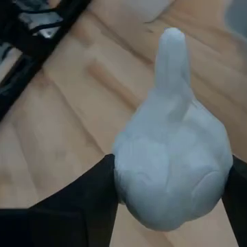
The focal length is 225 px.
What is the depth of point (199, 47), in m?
0.301
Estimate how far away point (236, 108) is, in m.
0.251
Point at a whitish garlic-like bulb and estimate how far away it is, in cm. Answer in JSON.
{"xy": [169, 168], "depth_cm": 8.2}
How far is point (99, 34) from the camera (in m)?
0.424
